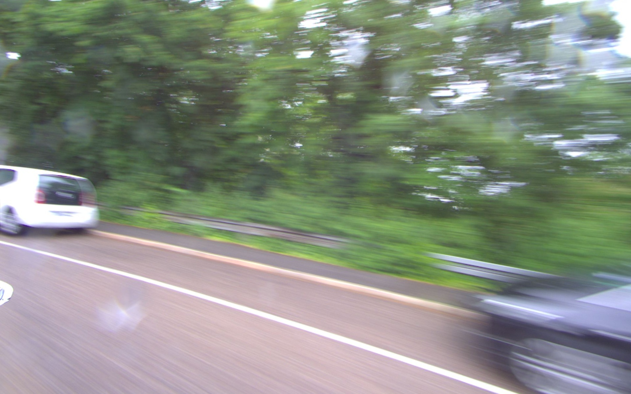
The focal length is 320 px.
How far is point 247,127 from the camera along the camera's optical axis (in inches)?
406

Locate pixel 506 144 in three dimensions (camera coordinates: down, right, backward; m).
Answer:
(-1.25, 4.01, -6.84)

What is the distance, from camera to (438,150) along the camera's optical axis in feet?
26.6

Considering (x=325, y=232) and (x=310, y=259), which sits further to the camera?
(x=325, y=232)

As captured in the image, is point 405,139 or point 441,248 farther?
point 405,139

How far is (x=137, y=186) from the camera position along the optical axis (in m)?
11.3

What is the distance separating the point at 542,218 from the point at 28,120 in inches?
738

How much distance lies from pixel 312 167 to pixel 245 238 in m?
4.59

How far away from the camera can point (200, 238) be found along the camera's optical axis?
8.90m

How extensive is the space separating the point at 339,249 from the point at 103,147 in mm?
9960

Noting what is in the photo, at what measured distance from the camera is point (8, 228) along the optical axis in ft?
22.4

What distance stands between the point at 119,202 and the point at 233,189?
4.45m

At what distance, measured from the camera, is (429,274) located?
21.9 ft

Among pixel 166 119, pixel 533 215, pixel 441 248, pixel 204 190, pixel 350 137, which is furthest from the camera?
pixel 166 119

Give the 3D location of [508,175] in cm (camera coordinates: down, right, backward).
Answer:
(-69, 459, -777)

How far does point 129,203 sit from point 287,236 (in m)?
5.98

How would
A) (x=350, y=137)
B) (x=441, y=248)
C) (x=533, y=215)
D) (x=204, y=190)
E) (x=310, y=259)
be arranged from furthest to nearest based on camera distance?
(x=204, y=190)
(x=350, y=137)
(x=533, y=215)
(x=310, y=259)
(x=441, y=248)

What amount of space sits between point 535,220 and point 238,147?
945 centimetres

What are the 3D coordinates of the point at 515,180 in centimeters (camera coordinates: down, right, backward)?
(-60, 486, -792)

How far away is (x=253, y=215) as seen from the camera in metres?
9.18

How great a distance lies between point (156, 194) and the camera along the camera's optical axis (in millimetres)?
11296

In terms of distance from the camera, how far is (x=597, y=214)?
6.48m

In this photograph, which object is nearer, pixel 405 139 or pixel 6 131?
pixel 405 139
